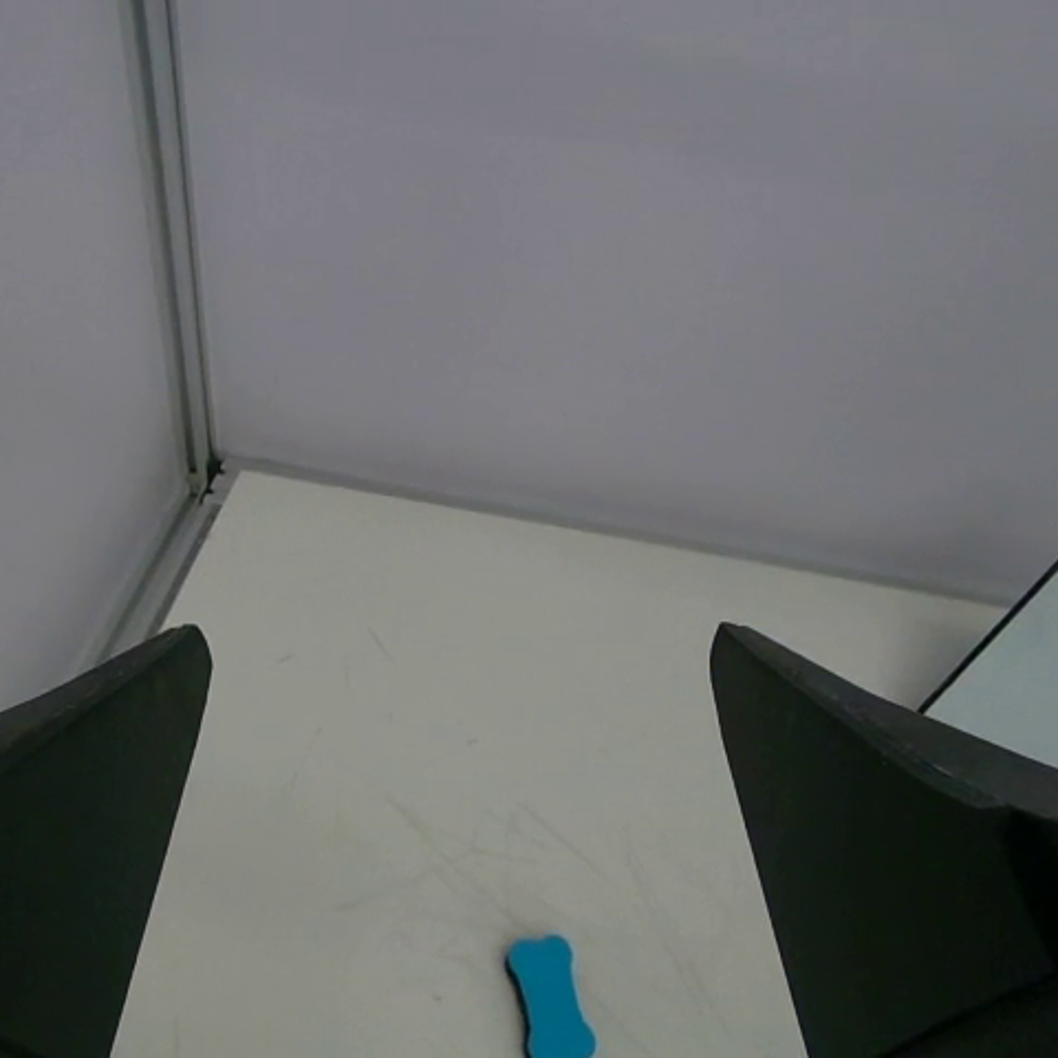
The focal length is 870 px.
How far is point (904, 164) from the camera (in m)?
0.594
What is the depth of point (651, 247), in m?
0.657
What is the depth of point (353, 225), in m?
0.677
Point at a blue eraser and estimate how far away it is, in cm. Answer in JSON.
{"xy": [538, 964], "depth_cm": 52.0}
